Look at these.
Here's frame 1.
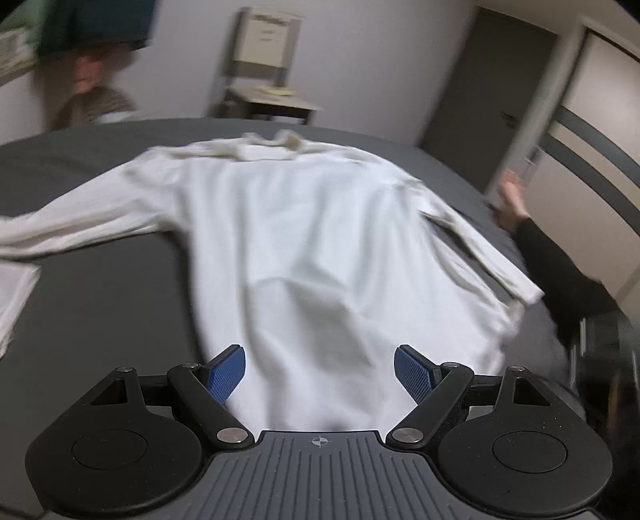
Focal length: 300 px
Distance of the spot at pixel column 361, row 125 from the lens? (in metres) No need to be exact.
Its depth is about 2.2 meters.
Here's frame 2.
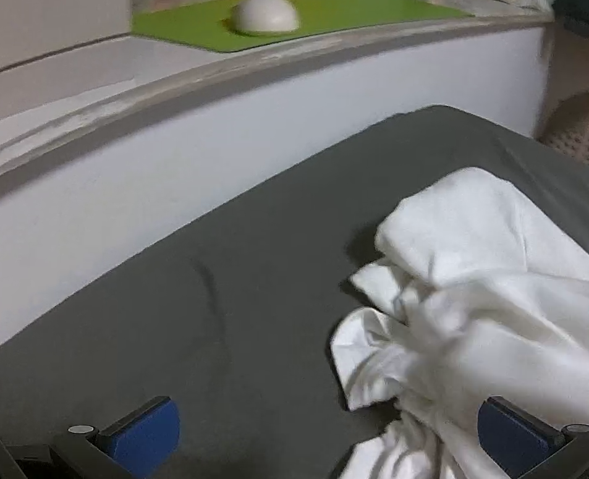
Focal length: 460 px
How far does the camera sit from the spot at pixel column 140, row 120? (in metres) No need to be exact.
It's roughly 0.4 meters from the lens.
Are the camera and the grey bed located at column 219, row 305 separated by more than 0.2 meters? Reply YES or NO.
YES
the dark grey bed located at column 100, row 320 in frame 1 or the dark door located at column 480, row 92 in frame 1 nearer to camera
That would be the dark grey bed.
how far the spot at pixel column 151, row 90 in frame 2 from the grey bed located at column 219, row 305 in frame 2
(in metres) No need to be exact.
0.2 meters
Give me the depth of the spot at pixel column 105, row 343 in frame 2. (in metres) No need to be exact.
0.3 meters or so.
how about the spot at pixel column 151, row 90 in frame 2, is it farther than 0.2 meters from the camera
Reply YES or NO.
YES
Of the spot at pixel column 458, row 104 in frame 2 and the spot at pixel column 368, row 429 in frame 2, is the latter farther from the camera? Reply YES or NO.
NO
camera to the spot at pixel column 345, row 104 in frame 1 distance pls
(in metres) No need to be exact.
I'd estimate 2.0 meters.
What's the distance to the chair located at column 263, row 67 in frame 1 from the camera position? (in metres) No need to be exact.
Looks like 1.5 meters.
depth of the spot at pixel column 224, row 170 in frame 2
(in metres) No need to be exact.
Estimated at 0.5 meters.
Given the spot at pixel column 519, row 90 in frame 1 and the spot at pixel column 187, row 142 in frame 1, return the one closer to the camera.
The spot at pixel column 187, row 142 in frame 1, it seems.
